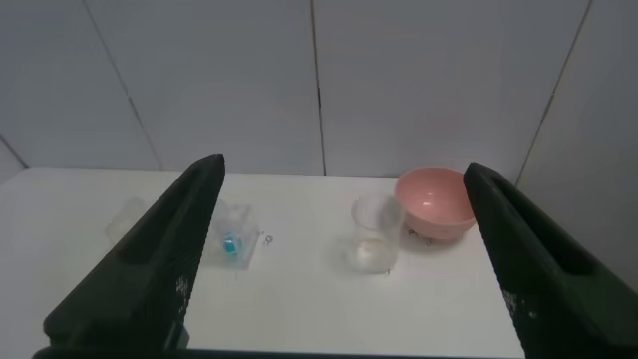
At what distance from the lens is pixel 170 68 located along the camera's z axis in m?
0.60

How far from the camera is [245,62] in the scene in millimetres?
576

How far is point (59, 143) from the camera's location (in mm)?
768

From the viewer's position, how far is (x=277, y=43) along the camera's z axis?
21.51 inches

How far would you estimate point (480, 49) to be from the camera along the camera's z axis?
51.1 centimetres

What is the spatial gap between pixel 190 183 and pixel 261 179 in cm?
62.7

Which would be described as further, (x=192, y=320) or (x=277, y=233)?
(x=277, y=233)

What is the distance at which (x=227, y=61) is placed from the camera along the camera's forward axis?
1.900 feet

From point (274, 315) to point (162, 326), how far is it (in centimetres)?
43.1

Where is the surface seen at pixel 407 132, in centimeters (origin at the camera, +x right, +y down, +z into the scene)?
(17.3, -9.8, 62.0)

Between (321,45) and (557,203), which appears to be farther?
(557,203)

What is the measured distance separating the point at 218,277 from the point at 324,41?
0.43m

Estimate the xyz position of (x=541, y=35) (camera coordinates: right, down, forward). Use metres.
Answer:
(0.342, -0.225, 0.487)

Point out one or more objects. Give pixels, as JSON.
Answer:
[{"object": "beaker", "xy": [375, 235]}]

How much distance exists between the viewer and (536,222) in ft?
0.29

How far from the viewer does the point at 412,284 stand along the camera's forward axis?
49.2cm

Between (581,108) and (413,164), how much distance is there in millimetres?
295

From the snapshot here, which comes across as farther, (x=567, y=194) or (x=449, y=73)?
(x=567, y=194)
